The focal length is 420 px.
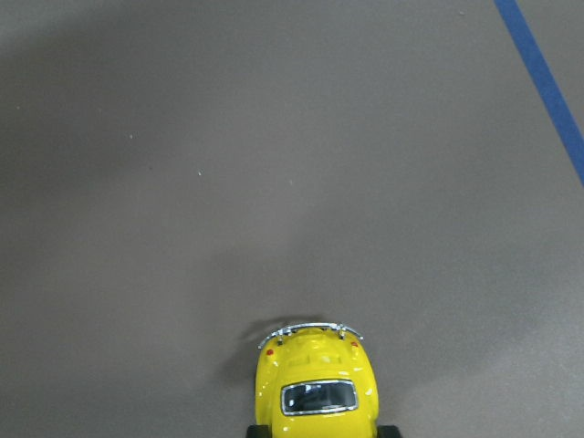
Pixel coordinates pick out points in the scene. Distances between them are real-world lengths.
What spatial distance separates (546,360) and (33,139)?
0.246 metres

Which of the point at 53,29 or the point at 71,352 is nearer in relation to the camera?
the point at 71,352

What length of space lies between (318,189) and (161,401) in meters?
0.112

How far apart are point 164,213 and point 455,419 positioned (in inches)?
5.97

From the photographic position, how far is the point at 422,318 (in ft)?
0.598

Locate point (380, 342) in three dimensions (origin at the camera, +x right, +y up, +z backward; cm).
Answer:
(3.8, -5.2, -18.1)

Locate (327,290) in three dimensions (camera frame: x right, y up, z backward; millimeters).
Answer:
(15, -30, -183)

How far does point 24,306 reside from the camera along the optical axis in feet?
0.591

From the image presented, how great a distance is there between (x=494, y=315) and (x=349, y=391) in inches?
3.30

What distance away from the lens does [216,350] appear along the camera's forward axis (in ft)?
0.587

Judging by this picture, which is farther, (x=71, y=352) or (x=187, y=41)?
(x=187, y=41)

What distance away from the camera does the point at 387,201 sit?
0.623 ft

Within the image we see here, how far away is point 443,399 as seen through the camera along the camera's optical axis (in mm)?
177

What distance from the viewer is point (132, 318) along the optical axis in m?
0.180

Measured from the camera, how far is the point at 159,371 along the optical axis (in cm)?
17.7

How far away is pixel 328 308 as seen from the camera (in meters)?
0.182

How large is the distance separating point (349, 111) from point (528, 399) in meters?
0.147

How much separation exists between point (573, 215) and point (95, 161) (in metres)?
0.216

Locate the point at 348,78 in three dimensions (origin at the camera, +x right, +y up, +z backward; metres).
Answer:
(0.026, 0.066, -0.198)

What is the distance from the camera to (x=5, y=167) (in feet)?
0.621
